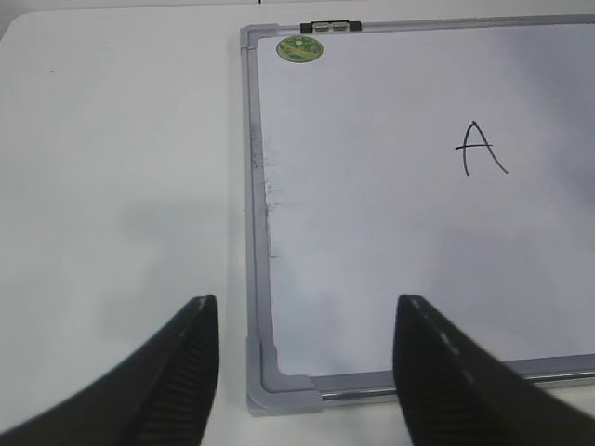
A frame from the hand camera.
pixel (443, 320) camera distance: 4.0 inches
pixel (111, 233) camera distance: 14.7 inches
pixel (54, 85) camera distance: 19.5 inches
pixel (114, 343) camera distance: 12.4 inches
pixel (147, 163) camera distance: 16.7 inches
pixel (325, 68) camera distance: 20.0 inches
